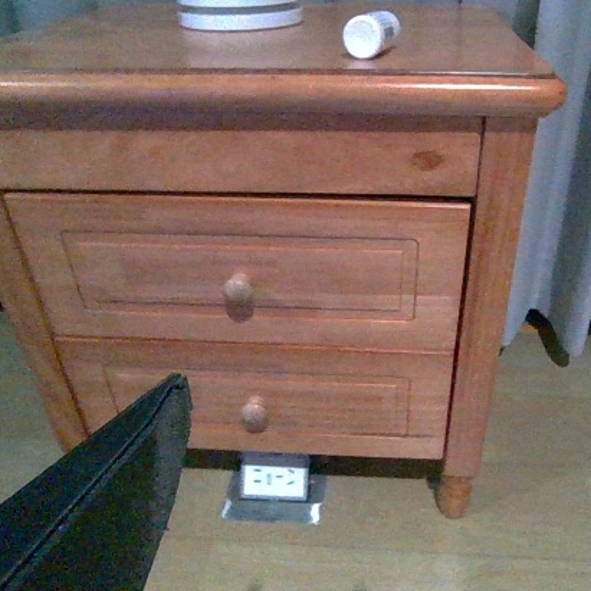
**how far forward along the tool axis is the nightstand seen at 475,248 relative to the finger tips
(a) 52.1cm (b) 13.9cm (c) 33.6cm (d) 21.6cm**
c

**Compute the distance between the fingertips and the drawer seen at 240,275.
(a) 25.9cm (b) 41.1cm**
b

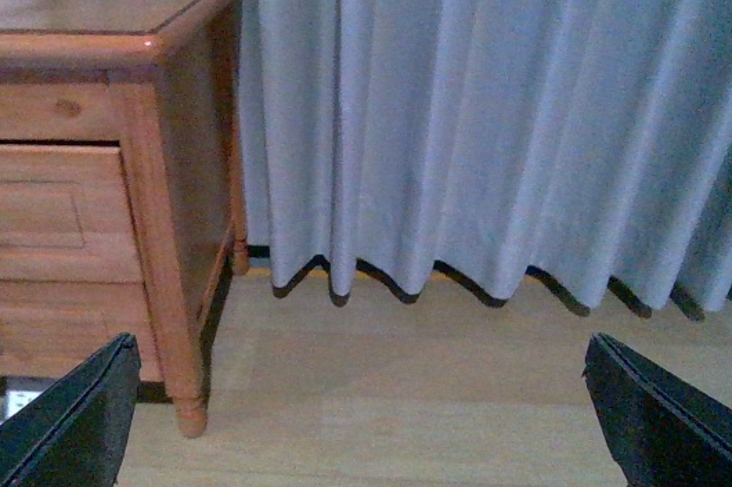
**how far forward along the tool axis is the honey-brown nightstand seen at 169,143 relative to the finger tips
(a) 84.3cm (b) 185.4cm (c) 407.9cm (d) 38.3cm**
d

